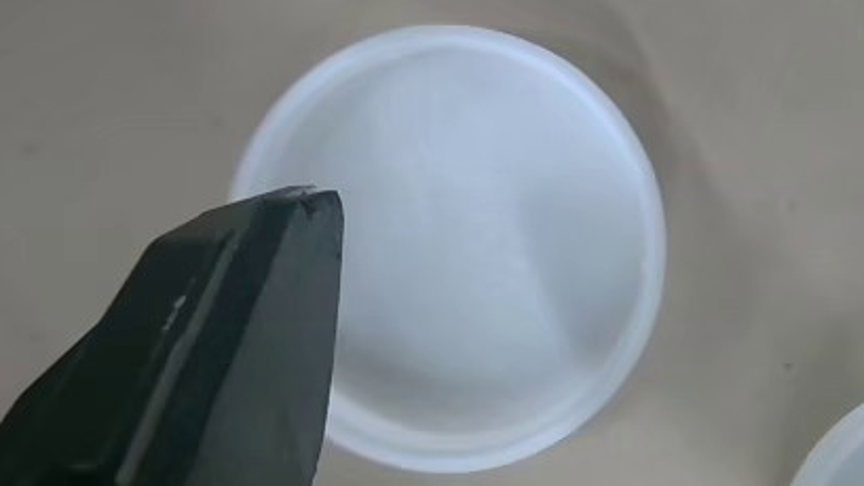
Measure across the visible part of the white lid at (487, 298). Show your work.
Physical size ≈ 7.3 cm
Opposite edges: (385, 34), (546, 447)
Apparent size = √((546 − 385)² + (447 − 34)²) = 443 px
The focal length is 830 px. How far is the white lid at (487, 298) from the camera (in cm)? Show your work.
Depth = focal length × physical size ÷ apparent size = 830 × 7.3 ÷ 443 = 13.7 cm
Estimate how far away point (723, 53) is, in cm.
14.7
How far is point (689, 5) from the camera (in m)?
0.147
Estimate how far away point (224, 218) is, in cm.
8.1
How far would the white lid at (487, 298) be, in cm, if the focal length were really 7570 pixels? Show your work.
Depth = focal length × physical size ÷ apparent size = 7570 × 7.3 ÷ 443 = 124.7 cm
